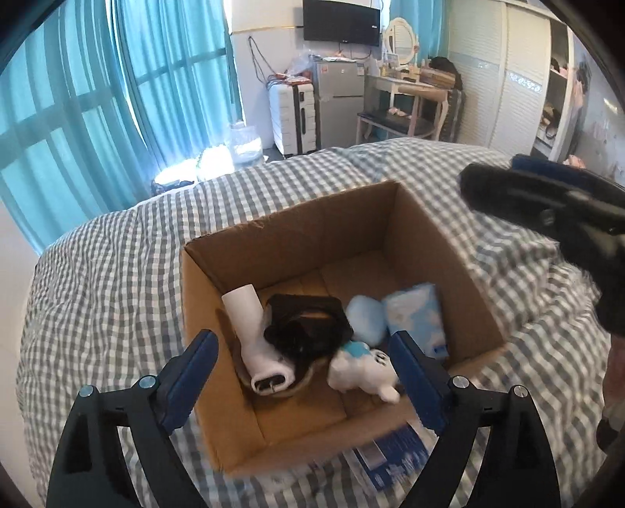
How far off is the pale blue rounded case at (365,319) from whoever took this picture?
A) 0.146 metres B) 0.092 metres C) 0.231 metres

C) 0.231 metres

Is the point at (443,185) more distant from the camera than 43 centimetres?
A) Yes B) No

B) No

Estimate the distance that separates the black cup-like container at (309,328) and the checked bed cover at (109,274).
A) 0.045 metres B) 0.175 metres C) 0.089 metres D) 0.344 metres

D) 0.344 metres

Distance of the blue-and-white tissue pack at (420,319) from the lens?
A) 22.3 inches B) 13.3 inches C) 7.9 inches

C) 7.9 inches

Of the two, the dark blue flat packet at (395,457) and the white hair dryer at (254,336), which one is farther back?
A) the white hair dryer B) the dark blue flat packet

A) the white hair dryer

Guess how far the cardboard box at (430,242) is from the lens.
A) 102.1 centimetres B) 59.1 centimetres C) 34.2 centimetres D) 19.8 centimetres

D) 19.8 centimetres

